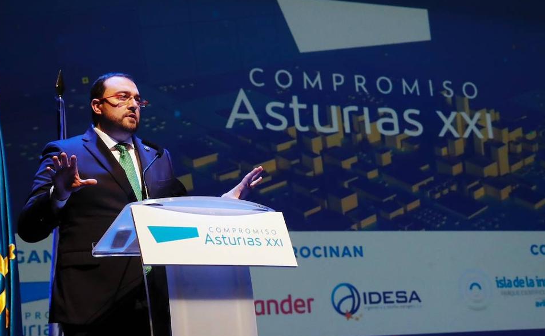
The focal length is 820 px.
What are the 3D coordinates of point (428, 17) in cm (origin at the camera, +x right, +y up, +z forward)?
(98, 94, 511)

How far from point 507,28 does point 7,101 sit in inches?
125

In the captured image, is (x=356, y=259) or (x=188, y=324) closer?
(x=188, y=324)

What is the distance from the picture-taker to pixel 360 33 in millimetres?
4899

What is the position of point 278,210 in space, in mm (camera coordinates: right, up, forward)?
(33, -223, 4334)

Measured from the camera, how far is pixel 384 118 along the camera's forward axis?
484 centimetres

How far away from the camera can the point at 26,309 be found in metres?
3.87

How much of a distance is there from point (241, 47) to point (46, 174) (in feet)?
7.73

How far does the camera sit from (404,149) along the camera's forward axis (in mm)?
4849

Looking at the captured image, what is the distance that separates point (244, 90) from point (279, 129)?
29cm

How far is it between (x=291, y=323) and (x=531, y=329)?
1566 millimetres

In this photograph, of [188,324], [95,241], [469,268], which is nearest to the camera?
[188,324]

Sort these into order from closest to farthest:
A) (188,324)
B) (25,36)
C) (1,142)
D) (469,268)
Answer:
(188,324) → (1,142) → (25,36) → (469,268)

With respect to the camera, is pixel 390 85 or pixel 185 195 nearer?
pixel 185 195

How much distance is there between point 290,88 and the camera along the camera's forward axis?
15.2 feet

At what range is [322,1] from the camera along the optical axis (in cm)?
483

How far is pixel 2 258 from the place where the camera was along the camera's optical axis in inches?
126

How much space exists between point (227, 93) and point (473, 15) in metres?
1.82

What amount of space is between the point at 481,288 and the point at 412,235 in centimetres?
54

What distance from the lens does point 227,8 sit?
456 cm

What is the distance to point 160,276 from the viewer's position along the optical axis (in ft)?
6.55

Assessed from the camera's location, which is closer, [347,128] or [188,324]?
[188,324]

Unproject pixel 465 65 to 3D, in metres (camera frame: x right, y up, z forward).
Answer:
(1.22, 0.64, 5.14)
